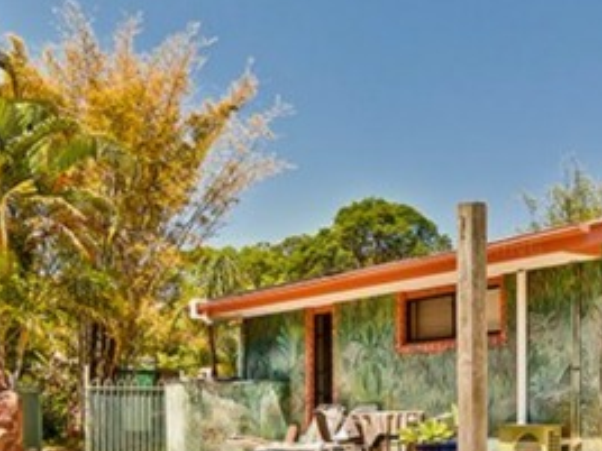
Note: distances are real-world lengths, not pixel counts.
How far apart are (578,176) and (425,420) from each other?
59.1 ft

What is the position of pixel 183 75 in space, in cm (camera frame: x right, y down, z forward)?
(-189, -243, 1730)

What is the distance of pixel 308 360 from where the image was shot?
15.1 m

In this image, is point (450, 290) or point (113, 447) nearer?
point (450, 290)

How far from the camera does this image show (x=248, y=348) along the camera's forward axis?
55.2ft

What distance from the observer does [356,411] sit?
13.2 m

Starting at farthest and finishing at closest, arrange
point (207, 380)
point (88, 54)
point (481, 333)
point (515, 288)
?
point (88, 54) > point (207, 380) > point (515, 288) > point (481, 333)

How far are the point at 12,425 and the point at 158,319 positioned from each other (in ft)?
12.6

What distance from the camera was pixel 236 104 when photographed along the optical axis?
17.7m

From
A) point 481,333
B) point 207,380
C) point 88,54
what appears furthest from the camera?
point 88,54

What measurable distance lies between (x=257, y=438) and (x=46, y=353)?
4.61 m

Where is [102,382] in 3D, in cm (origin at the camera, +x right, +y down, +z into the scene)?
(-305, 243, 1670)

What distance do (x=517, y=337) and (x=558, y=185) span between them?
18253mm

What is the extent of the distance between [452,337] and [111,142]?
5855mm

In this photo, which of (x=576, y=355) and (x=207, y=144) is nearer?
(x=576, y=355)

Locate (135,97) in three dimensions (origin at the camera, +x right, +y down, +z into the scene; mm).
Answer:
(-2575, -2011, 16864)

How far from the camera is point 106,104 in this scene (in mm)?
16693

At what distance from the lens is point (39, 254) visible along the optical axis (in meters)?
17.3

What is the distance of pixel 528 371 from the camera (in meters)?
11.5

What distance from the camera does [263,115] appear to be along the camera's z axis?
1824 centimetres

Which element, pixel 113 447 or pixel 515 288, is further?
pixel 113 447

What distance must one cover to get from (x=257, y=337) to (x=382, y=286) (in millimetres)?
4304

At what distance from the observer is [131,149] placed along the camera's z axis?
16.8 metres
